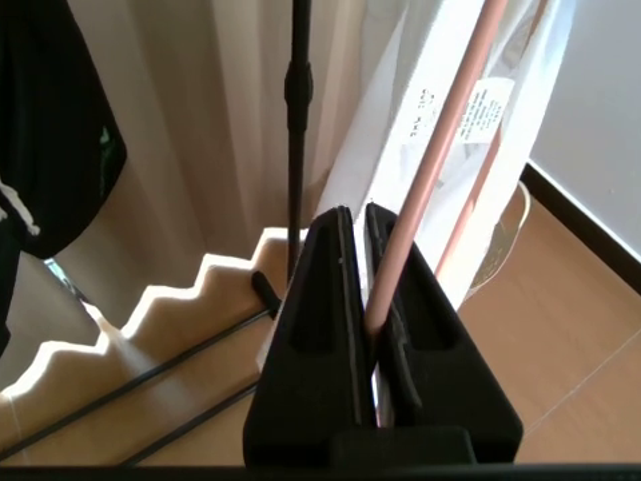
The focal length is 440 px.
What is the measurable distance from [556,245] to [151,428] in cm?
135.2

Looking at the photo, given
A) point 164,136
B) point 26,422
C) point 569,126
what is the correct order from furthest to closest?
point 569,126, point 26,422, point 164,136

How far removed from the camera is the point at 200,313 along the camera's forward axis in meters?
1.247

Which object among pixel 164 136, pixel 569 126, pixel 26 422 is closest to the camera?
pixel 164 136

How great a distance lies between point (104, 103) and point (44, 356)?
0.841 meters

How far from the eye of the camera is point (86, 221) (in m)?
0.634

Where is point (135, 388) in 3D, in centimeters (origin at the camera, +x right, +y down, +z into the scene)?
(-47.2, 37.7, 111.8)

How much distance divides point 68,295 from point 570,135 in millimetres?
1447

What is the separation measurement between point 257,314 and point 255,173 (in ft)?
1.338

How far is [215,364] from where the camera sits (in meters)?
1.170

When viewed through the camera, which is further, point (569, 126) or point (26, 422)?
point (569, 126)

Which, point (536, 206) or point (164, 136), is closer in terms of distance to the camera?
point (164, 136)

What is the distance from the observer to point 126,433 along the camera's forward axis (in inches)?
41.68

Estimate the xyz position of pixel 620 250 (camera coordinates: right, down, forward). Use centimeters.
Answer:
(94.0, 3.1, 135.9)

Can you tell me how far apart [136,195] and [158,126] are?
143 millimetres

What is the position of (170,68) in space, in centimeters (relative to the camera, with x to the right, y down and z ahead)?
(-26.1, -29.9, 76.2)

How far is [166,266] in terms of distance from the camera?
113.0cm

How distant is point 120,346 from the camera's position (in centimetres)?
117.8

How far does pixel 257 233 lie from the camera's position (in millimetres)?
1309

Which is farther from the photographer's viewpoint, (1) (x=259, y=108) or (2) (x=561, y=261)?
(2) (x=561, y=261)

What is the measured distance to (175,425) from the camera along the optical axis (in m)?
1.077

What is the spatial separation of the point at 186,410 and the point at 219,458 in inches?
5.82

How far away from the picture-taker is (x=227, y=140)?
0.887 meters
